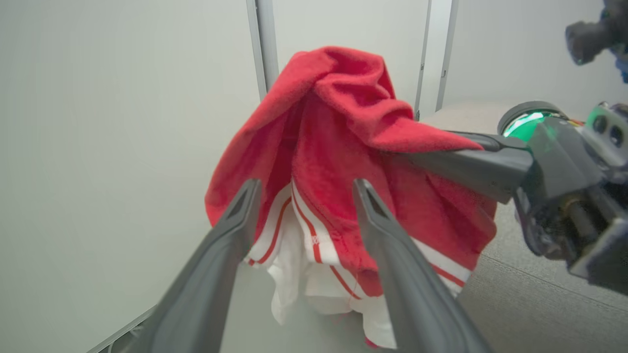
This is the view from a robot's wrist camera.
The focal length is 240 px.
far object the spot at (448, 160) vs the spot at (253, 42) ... The spot at (253, 42).
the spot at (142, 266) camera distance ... 53 cm.
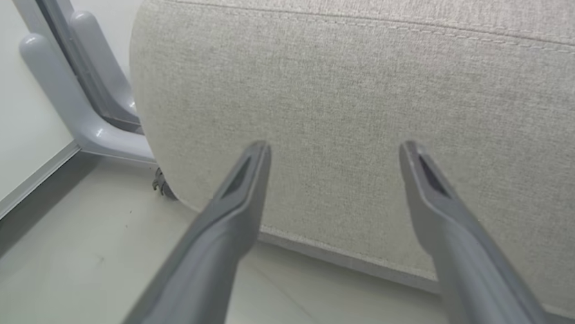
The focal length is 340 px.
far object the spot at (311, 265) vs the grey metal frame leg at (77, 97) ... The grey metal frame leg at (77, 97).
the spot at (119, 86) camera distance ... 61 cm.
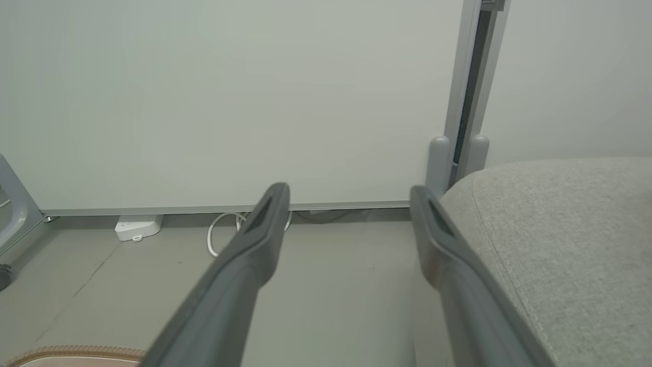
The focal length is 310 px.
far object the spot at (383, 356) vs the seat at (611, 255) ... The spot at (383, 356).
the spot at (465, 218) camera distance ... 29 cm.
